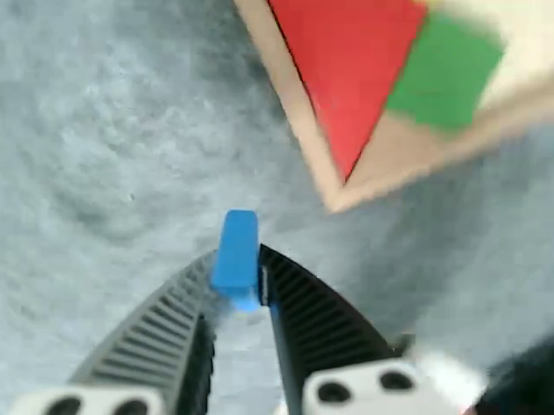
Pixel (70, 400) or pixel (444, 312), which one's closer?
pixel (70, 400)
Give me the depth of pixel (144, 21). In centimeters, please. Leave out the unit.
13.4
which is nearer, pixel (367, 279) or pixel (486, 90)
pixel (486, 90)
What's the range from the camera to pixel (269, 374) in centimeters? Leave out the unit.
24.8
